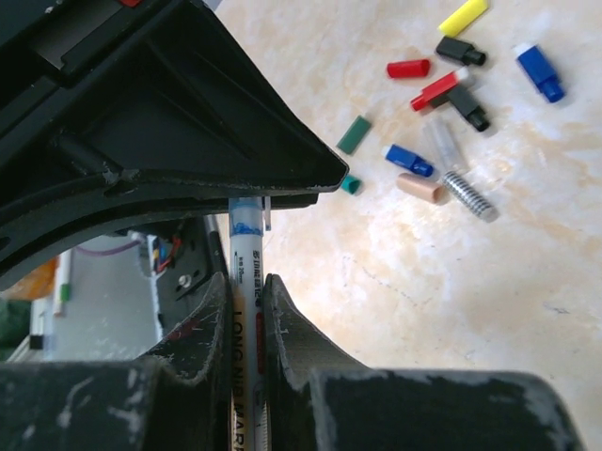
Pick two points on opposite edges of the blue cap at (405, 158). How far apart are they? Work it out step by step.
Real size ≈ 3.6 cm
Opposite edges: (385, 149), (432, 171)
Size in pixels = √((432 − 385)² + (171 − 149)²) = 52 px
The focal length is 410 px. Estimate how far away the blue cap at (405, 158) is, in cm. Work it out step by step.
Depth = focal length × real size ÷ size in pixels = 410 × 3.6 ÷ 52 = 28.4 cm
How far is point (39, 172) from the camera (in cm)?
10.6
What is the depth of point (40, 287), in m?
0.756
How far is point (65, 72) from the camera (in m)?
0.105
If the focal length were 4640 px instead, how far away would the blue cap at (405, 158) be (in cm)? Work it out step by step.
Depth = focal length × real size ÷ size in pixels = 4640 × 3.6 ÷ 52 = 321.2 cm
